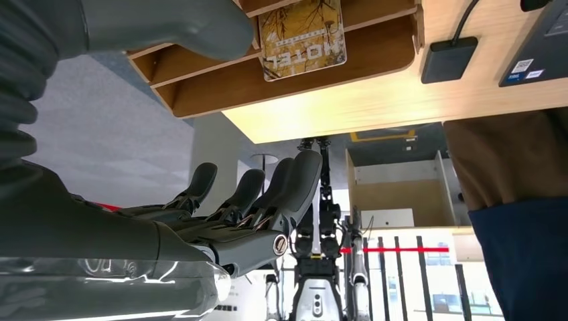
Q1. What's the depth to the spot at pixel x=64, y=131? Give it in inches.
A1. 79.0

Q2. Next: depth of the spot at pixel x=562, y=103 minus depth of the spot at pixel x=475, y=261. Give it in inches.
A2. -63.7

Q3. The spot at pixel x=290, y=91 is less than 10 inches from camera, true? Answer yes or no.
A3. Yes

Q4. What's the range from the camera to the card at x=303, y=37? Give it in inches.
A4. 6.8

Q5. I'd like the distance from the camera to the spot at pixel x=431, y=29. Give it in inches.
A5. 12.4

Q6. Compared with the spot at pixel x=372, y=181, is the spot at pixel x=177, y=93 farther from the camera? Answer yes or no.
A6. No

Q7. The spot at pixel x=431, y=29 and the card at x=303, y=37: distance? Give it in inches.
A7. 8.7

